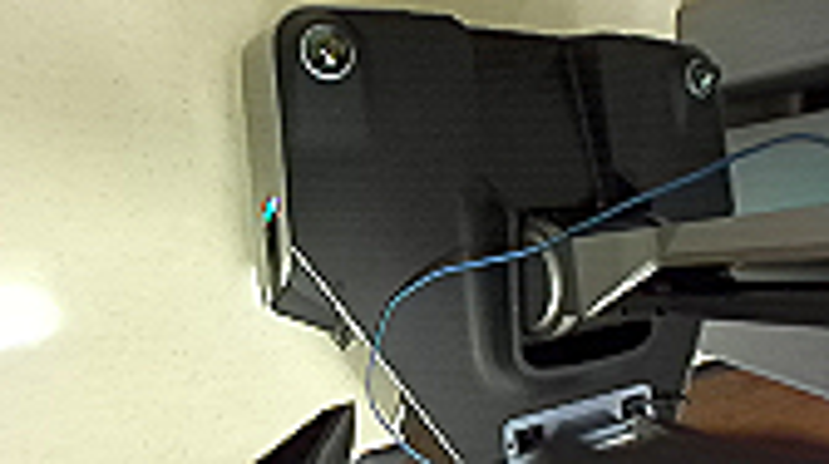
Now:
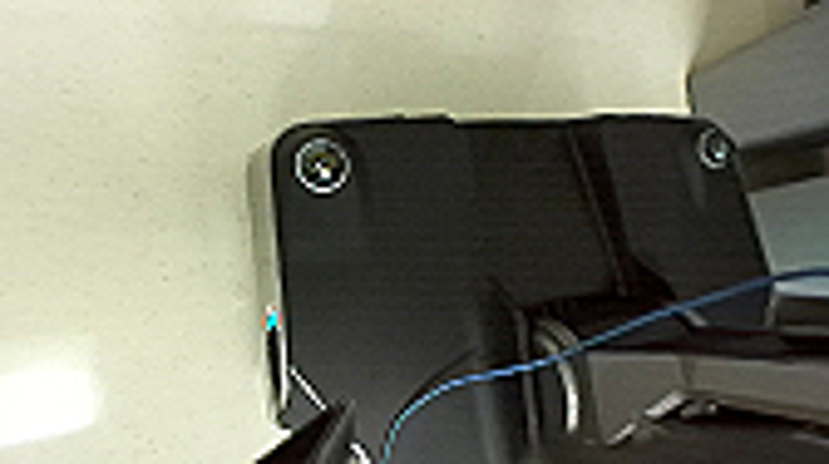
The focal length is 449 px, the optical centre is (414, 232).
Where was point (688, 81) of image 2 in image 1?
[678, 17]
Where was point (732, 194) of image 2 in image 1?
[711, 125]
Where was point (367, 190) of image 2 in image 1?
[371, 81]
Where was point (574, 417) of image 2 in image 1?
[555, 300]
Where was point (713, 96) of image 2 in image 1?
[701, 32]
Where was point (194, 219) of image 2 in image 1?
[180, 113]
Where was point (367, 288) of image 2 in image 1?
[368, 179]
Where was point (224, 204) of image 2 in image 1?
[211, 100]
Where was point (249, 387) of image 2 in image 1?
[236, 283]
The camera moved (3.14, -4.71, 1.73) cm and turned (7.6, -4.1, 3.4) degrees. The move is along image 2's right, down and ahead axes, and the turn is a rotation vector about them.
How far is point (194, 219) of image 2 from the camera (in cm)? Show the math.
Same point in image 1: (180, 113)
Lens distortion: small
Corrected for the turn = (180, 113) rotated by (-7.6, 4.1, -3.4) degrees = (220, 190)
Parallax in y = 190 − 219 = -29 px
Pixels from centre = 190 − 232 = -42 px
Depth = (focal length × move down − pixels from centre × move ahead) / parallax = (449 × (-4.71) − (-42) × 1.73) / (-29) = (-2114.79 − (-72.66)) / (-29) = -2042.13 / (-29) = 70.4 cm
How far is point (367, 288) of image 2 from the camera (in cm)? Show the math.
Same point in image 1: (368, 179)
Lens distortion: small
Corrected for the turn = (368, 179) rotated by (-7.6, 4.1, -3.4) degrees = (399, 241)
Parallax in y = 241 − 288 = -47 px
Pixels from centre = 241 − 232 = 9 px
Depth = (focal length × move down − pixels from centre × move ahead) / parallax = (449 × (-4.71) − 9 × 1.73) / (-47) = (-2114.79 − 15.57) / (-47) = -2130.36 / (-47) = 45.3 cm
